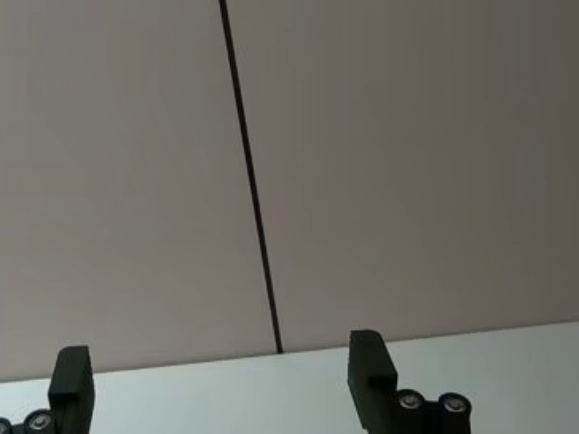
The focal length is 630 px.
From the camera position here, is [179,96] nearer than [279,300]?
Yes

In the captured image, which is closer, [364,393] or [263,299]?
[364,393]

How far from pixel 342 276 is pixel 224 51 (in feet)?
0.630

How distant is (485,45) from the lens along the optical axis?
388mm

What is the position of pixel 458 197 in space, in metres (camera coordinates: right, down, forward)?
(0.114, -0.014, 0.446)

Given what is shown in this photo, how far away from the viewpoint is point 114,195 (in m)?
0.427

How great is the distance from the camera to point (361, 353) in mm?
172

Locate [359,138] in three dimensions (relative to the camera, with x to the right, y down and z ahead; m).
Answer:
(0.045, -0.052, 0.417)

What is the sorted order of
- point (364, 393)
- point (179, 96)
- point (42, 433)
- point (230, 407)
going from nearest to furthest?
point (42, 433) < point (364, 393) < point (179, 96) < point (230, 407)

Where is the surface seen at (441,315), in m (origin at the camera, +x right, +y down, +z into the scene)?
(0.114, 0.074, 0.504)

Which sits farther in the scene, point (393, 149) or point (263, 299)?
point (263, 299)

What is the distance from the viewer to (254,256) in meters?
0.462

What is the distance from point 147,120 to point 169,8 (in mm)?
75

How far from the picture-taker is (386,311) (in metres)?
0.499

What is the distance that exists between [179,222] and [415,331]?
8.07 inches

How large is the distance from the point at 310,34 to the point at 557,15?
143 mm

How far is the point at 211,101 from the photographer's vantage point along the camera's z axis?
0.396m

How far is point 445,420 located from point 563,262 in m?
0.364

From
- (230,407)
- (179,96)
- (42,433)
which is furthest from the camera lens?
(230,407)

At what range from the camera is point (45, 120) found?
0.393 metres

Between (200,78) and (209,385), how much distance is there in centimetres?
23.8

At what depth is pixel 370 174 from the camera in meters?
0.432

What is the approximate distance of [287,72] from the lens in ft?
1.276
